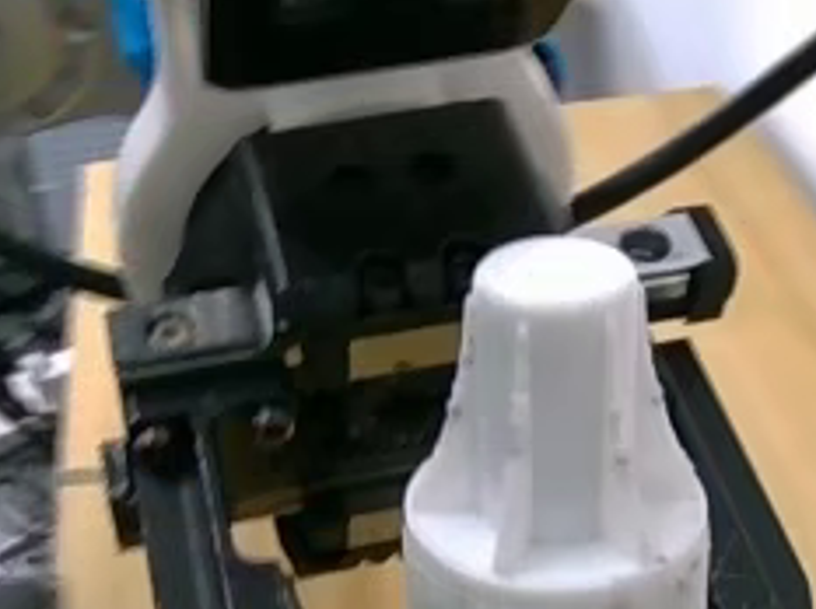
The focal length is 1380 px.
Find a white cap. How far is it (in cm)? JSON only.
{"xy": [555, 509], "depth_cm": 10.1}
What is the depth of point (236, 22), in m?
0.13
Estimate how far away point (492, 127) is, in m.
0.17
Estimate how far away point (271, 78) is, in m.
0.15
